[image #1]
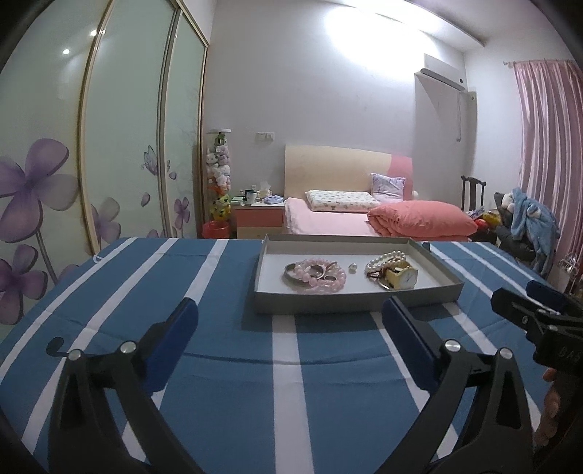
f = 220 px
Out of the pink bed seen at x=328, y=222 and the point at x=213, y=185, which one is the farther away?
point at x=213, y=185
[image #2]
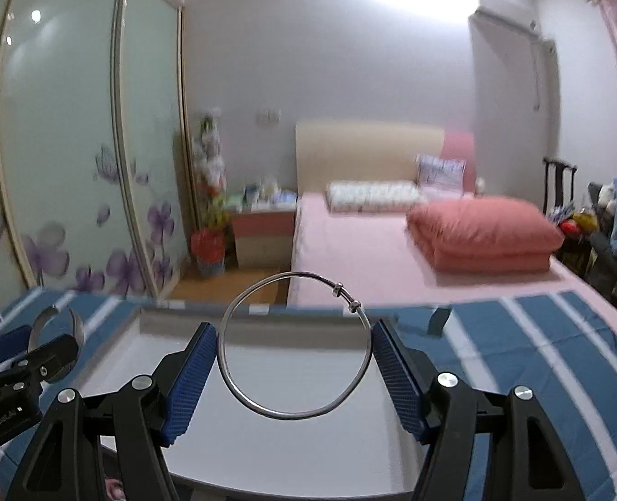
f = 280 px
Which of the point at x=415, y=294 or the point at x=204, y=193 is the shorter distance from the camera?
point at x=415, y=294
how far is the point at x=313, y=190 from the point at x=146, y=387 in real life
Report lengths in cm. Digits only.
211
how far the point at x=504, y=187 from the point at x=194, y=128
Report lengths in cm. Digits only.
273
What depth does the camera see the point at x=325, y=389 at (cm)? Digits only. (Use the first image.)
17
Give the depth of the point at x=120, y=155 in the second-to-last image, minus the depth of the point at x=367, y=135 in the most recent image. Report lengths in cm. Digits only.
-110
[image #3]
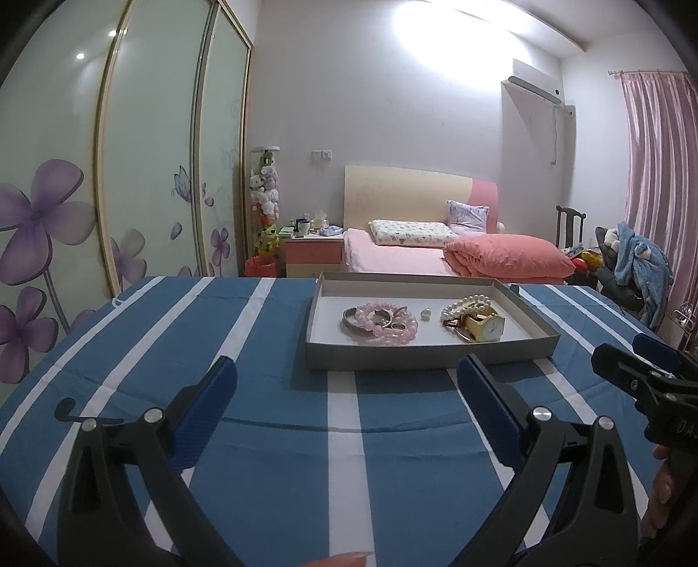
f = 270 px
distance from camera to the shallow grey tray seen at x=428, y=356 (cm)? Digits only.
27
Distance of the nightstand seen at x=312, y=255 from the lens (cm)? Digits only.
205
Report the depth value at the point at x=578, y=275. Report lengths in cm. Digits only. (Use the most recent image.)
168
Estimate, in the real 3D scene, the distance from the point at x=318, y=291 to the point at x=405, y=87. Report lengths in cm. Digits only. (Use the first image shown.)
286
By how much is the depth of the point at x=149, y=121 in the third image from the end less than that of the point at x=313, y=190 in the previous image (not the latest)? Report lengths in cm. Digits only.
103
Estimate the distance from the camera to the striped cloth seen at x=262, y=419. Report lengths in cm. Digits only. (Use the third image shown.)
20
